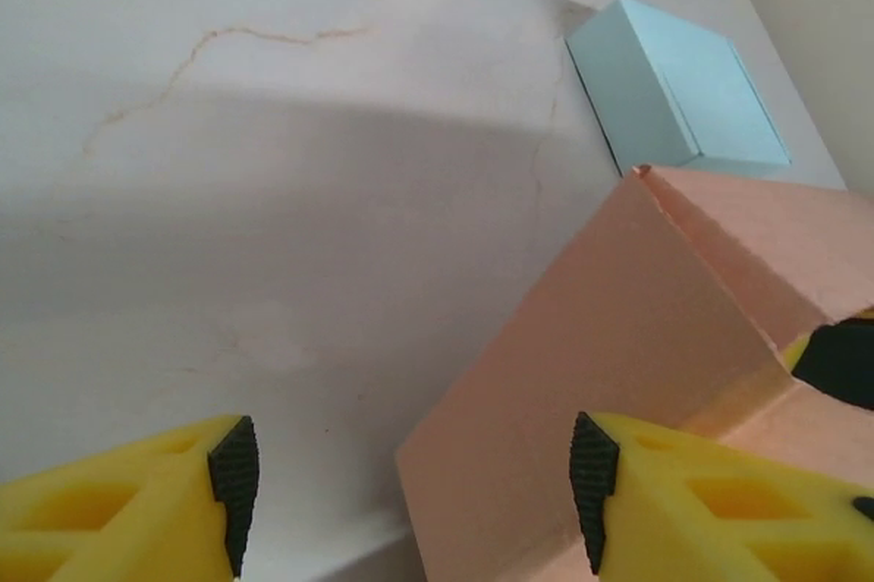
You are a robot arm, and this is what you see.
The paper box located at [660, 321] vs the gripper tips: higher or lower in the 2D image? higher
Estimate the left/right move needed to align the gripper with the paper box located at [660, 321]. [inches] right by 1.6 in
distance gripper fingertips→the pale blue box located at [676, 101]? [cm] roughly 27.3 cm
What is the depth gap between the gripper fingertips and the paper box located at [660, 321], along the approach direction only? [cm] roughly 1.0 cm
